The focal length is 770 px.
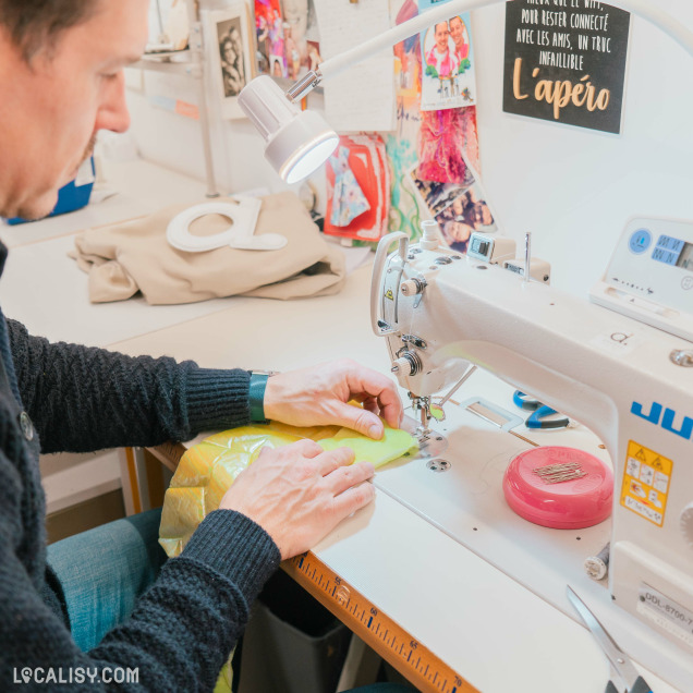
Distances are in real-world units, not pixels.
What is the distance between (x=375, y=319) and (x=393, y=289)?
0.17 feet

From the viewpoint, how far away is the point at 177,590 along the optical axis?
31.4 inches

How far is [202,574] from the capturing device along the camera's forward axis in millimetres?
818

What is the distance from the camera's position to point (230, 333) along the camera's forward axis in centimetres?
143

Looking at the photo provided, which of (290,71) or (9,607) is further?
(290,71)

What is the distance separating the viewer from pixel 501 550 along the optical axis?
88cm

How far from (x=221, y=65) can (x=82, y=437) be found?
4.54 feet

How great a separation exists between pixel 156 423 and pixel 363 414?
30cm

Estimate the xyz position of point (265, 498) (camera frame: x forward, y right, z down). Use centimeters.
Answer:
(91, -10, 18)

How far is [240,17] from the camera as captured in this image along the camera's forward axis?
2.00 m

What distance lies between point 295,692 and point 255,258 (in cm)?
82

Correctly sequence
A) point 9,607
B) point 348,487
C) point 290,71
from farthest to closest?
point 290,71
point 348,487
point 9,607

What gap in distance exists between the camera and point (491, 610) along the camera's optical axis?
31.4 inches

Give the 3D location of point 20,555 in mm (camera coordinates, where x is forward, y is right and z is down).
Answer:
(674, -286, 183)

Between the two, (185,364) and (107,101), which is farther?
(185,364)

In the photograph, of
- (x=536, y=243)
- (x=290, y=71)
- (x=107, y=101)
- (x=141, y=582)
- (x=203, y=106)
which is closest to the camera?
(x=107, y=101)

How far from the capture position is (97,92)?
706mm

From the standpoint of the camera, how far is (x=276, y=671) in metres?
1.35

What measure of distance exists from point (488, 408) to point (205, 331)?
1.89 ft

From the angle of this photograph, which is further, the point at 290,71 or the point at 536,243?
the point at 290,71

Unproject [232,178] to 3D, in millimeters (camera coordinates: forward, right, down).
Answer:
(2322, -344, -508)

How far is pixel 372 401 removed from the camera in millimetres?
1137

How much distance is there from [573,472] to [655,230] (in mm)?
325
